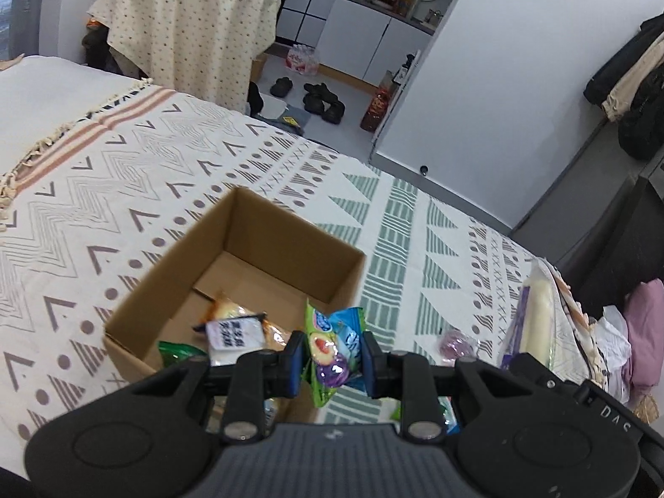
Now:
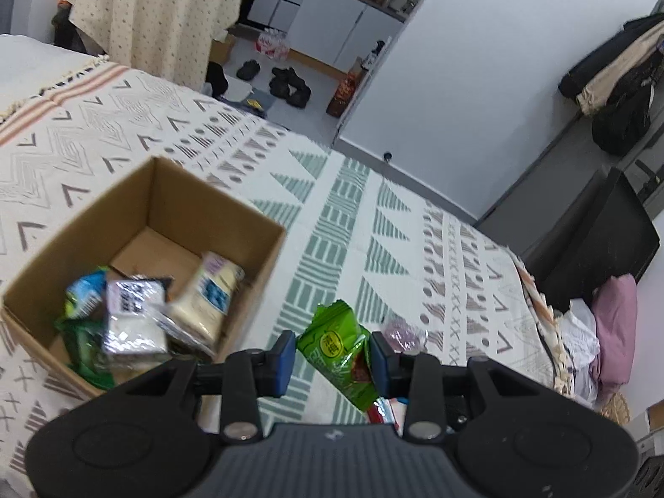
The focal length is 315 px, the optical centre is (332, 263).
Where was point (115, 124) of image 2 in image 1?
[173, 149]
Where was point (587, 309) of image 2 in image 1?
[619, 315]
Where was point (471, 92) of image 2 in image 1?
[501, 103]
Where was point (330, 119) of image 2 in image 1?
[365, 134]
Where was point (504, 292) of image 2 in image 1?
[543, 301]
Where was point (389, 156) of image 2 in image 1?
[425, 169]
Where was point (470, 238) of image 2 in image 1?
[511, 251]
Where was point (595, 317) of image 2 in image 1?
[627, 322]
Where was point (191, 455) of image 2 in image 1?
on the gripper
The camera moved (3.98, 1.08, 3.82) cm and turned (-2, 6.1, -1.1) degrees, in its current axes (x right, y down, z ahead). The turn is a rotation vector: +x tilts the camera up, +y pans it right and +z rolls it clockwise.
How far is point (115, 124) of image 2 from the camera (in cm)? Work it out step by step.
In image 1: (173, 149)
Lens distortion: too large to triangulate
Depth by eye ≈ 38.4 cm
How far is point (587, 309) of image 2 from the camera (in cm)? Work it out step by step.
In image 1: (619, 315)
Lens distortion: too large to triangulate
Depth by eye ≈ 57.0 cm
